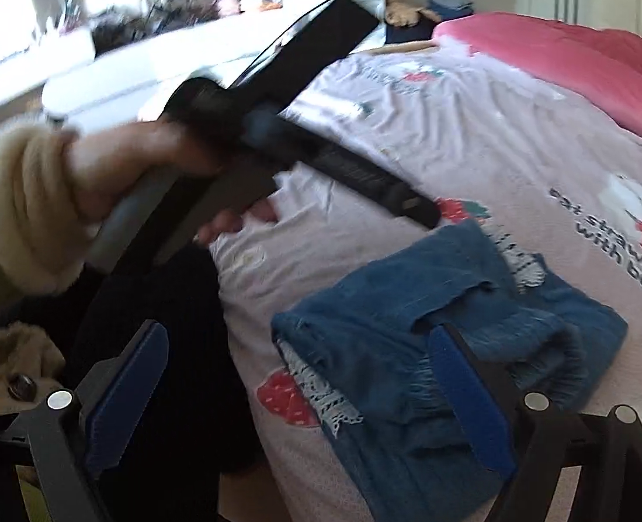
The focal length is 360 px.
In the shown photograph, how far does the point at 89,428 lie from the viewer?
0.201 ft

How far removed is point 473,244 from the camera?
0.256 m

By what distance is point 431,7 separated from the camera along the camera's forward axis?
6.408ft

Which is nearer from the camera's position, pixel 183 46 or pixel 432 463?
pixel 432 463

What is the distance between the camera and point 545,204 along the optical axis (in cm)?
36.0

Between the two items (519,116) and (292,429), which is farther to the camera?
(519,116)

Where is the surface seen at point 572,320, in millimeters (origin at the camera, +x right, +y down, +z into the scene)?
(185, 47, 215)

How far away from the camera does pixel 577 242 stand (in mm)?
312

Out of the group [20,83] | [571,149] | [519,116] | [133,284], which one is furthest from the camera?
[20,83]

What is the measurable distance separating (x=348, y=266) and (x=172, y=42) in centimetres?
140.6

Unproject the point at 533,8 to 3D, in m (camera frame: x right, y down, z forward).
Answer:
(2.067, -2.291, 2.304)

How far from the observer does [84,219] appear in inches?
6.96

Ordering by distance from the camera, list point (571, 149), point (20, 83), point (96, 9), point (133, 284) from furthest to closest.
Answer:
1. point (96, 9)
2. point (20, 83)
3. point (571, 149)
4. point (133, 284)

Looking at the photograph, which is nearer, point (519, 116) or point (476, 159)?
point (476, 159)

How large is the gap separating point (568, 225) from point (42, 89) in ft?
5.541

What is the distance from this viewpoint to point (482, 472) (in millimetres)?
172

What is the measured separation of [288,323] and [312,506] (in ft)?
0.445

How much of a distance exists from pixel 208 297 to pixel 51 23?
1734 mm

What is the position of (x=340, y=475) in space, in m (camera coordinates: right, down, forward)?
(0.015, 0.141, 0.205)

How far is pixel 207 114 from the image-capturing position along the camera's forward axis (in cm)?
15.0

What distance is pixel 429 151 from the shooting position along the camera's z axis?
0.466 meters

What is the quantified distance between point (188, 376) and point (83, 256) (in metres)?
0.132

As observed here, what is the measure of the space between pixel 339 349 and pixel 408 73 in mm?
713
